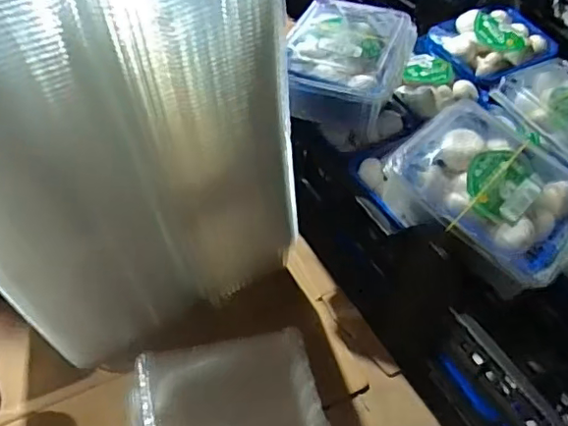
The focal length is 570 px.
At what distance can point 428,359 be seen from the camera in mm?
592

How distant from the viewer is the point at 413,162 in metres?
0.501

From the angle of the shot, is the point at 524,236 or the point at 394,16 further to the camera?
the point at 394,16

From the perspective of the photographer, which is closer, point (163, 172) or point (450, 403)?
point (163, 172)

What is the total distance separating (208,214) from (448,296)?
0.775ft

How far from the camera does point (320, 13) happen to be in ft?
2.053

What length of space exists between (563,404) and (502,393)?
64 millimetres

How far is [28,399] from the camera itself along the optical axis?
0.569 metres

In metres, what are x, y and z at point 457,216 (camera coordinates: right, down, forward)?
(0.147, 0.003, 0.480)

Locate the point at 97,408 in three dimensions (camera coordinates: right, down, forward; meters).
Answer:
(-0.183, 0.192, 0.564)

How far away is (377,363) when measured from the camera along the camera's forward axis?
0.632 m

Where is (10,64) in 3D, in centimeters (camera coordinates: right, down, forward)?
(-15.9, -8.7, 33.2)

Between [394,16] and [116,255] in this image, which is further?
[394,16]

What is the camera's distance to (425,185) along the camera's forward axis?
1.624 feet

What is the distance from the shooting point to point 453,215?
0.483 meters

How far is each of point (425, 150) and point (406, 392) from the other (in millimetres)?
267

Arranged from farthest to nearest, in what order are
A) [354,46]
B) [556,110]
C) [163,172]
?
1. [556,110]
2. [354,46]
3. [163,172]

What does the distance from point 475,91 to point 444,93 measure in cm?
4.1

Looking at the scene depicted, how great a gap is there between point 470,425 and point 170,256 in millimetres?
339

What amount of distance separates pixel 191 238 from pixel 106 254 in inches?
2.93

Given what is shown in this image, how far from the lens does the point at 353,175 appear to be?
599 millimetres

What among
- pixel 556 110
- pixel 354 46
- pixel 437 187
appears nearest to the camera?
pixel 437 187

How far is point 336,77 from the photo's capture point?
1.851 feet
